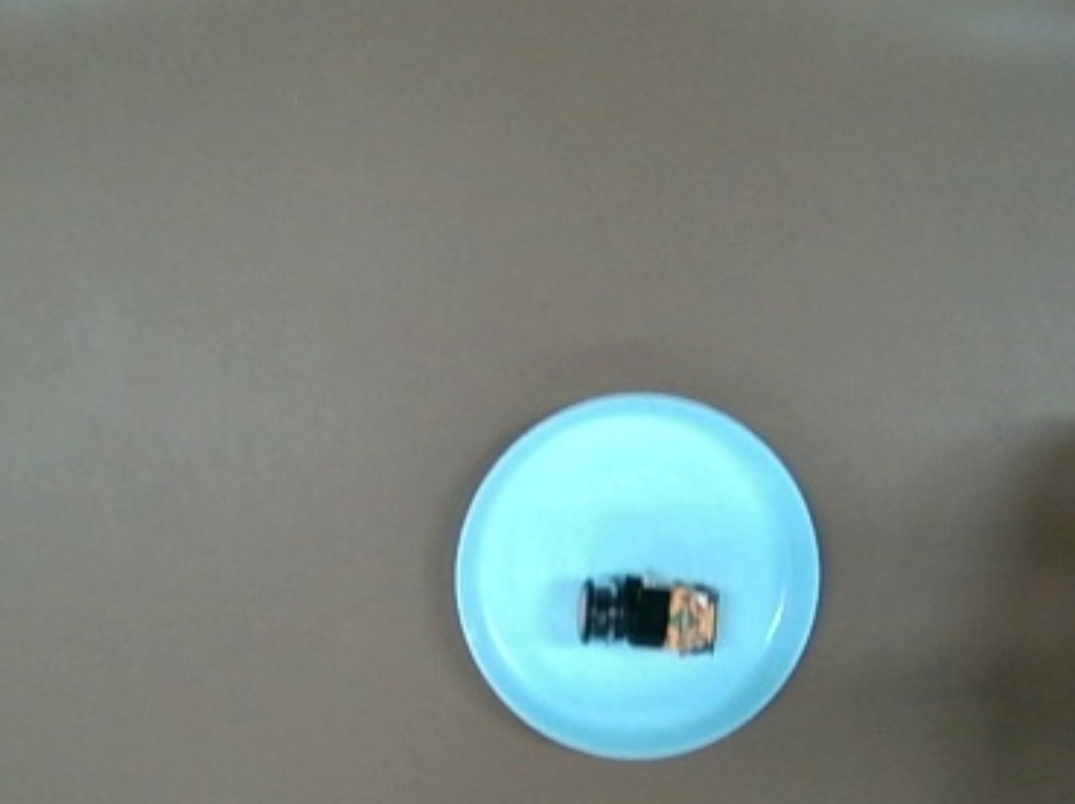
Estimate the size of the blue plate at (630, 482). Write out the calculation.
Actual size ≈ 18.8 cm
Edge pixels: (507, 705), (767, 446)
Apparent size = √((767 − 507)² + (705 − 446)²) = 367 px
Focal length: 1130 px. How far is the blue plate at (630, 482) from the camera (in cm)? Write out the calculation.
Distance from the camera = focal length × actual size ÷ apparent size = 1130 × 18.8 ÷ 367 = 57.9 cm
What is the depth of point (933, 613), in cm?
60.4
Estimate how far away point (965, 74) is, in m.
0.585
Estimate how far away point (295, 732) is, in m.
0.597
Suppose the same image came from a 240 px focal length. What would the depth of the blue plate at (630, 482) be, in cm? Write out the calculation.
Distance from the camera = focal length × actual size ÷ apparent size = 240 × 18.8 ÷ 367 = 12.3 cm
